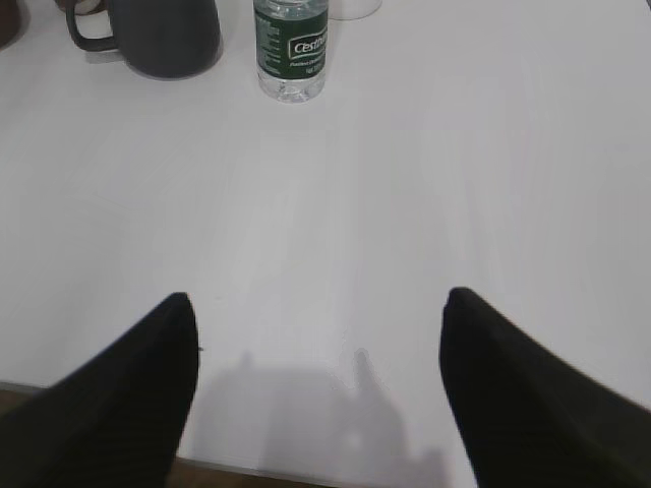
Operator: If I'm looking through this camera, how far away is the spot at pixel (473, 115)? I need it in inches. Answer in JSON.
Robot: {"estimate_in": 16.3}
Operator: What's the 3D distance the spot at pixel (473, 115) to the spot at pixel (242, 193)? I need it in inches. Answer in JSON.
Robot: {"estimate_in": 7.9}
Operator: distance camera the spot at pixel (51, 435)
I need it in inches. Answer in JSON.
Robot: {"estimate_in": 2.6}
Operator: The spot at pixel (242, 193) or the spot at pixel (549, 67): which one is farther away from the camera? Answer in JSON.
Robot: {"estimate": "spot at pixel (549, 67)"}
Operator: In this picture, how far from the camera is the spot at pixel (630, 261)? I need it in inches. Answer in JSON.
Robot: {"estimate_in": 13.4}
